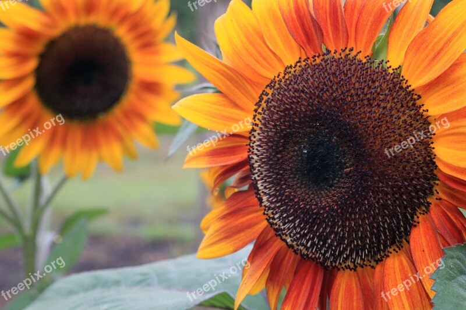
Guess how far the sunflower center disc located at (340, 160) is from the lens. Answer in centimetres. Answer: Approximately 42.2 cm
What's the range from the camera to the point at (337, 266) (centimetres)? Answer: Approximately 43.6 cm
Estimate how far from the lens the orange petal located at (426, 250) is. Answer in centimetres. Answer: Approximately 40.2 cm
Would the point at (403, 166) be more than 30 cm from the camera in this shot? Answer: Yes
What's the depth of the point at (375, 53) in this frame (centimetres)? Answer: Approximately 42.5 cm
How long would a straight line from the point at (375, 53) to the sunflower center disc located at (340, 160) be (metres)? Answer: Approximately 0.059 m
